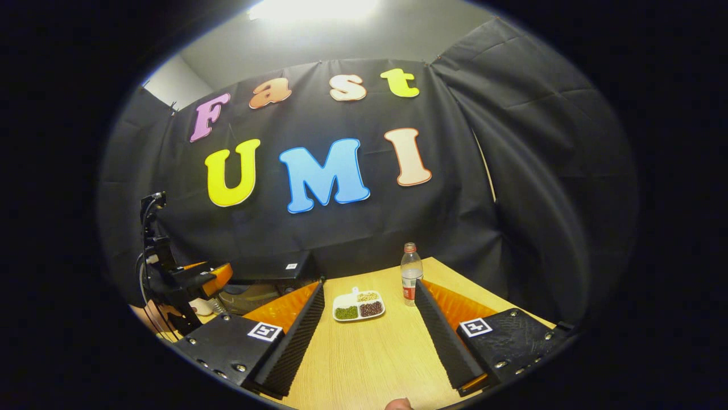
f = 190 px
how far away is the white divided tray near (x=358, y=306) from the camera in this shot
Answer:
565 mm
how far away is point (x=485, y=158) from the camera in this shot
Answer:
838 mm
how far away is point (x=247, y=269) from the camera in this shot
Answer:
563 mm
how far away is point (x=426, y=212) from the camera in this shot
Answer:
898 mm
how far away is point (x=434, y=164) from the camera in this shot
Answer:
903 mm
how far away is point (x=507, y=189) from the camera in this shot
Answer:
723 mm
